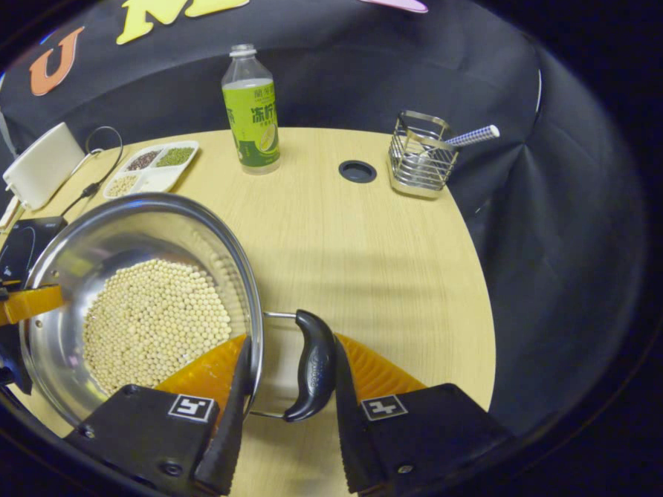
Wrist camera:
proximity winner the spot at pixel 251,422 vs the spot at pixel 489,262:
spot at pixel 251,422
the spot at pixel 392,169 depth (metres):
0.317
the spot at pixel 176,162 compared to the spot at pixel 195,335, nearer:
spot at pixel 195,335
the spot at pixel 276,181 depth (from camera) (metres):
0.314
